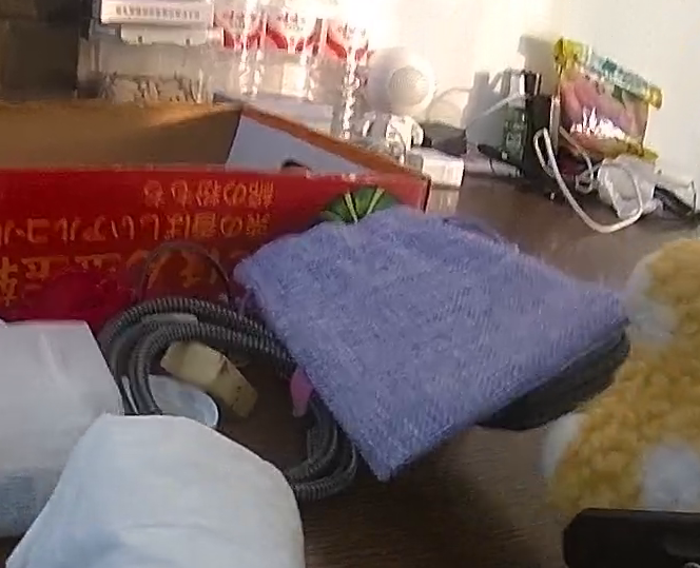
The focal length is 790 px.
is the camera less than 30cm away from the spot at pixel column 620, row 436 yes
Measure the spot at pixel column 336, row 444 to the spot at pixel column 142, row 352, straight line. 6.8cm
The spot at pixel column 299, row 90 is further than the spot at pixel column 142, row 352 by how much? 59.5cm
